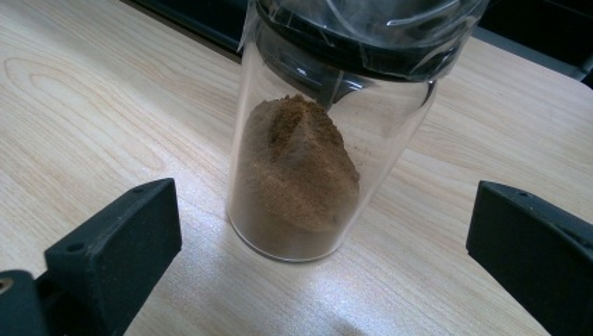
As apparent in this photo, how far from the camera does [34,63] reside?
0.328ft

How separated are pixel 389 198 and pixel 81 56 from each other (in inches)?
4.67

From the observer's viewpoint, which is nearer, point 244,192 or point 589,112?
point 244,192

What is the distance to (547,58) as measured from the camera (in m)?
0.999

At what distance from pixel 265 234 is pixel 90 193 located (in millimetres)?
44

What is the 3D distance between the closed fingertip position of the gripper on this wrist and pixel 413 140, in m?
0.043

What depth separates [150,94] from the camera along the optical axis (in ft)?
0.340

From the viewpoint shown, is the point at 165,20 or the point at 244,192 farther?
the point at 165,20

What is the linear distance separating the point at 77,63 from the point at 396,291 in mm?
125

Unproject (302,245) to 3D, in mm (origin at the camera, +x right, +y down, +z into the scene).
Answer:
(1, 17, 67)

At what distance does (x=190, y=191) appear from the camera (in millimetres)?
80

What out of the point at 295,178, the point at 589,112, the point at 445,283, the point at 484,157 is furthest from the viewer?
the point at 589,112

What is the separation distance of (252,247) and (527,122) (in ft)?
0.549

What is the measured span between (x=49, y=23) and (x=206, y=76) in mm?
65

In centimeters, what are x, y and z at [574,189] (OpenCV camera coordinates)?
(11.7, 0.9, 12.7)

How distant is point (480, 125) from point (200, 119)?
13.0 centimetres

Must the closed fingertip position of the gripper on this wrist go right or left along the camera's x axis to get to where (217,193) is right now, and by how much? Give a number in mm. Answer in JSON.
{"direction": "left", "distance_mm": 30}

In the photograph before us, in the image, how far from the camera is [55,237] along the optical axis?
0.210ft

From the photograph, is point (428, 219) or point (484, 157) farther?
point (484, 157)

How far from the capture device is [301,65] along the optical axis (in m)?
0.041

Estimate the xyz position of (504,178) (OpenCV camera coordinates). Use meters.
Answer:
(0.082, 0.004, 0.119)

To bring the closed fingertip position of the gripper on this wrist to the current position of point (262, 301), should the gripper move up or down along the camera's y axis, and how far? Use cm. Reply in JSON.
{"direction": "down", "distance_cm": 2.2}

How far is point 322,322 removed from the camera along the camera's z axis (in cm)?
6.5

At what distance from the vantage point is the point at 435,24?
0.116 ft

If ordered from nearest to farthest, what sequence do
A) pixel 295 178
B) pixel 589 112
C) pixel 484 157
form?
pixel 295 178
pixel 484 157
pixel 589 112

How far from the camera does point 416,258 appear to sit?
0.083 meters

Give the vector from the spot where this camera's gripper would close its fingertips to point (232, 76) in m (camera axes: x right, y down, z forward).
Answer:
(-0.035, -0.044, 0.011)
